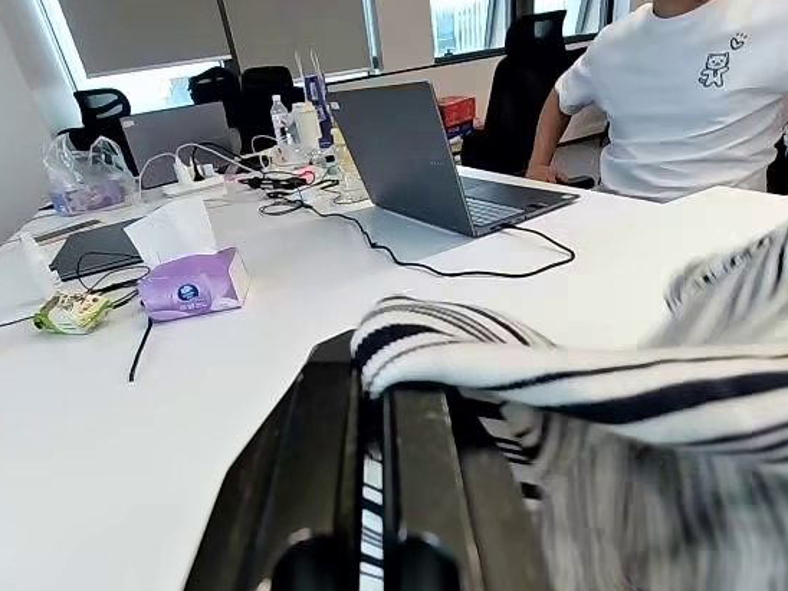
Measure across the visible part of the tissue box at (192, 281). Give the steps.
Actual size ≈ 7.7 cm
Opposite edges: (188, 256), (199, 314)
Size in the image = √((199 − 188)² + (314 − 256)²) = 59 px
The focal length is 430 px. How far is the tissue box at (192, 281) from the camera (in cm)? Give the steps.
Depth = focal length × actual size / size in the image = 430 × 7.7 / 59 = 56.1 cm
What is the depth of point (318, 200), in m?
1.054
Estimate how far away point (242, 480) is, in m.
0.060
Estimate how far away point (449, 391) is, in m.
0.067
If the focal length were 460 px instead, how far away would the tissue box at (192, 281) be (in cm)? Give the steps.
Depth = focal length × actual size / size in the image = 460 × 7.7 / 59 = 60.0 cm
